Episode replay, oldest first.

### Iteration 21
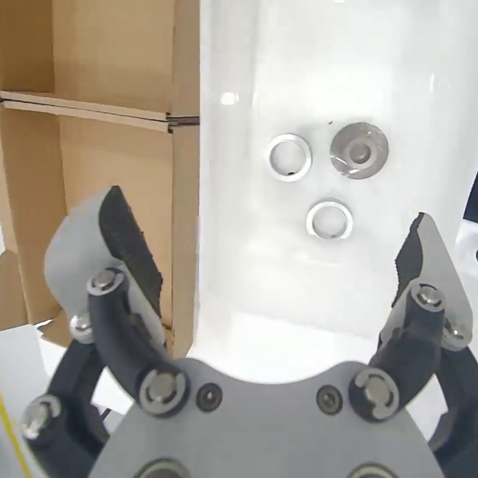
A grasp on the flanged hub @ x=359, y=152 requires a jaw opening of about 0.054 m.

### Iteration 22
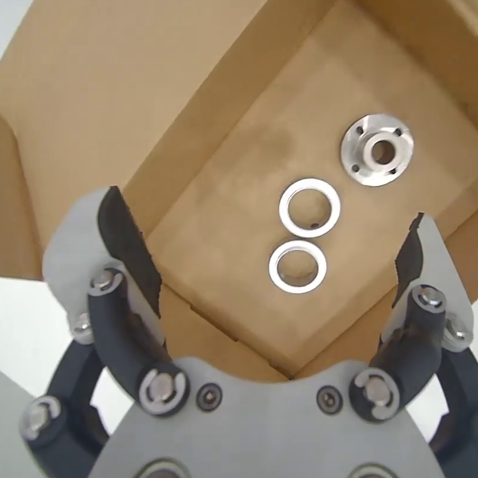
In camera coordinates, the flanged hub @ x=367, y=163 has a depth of 0.211 m.
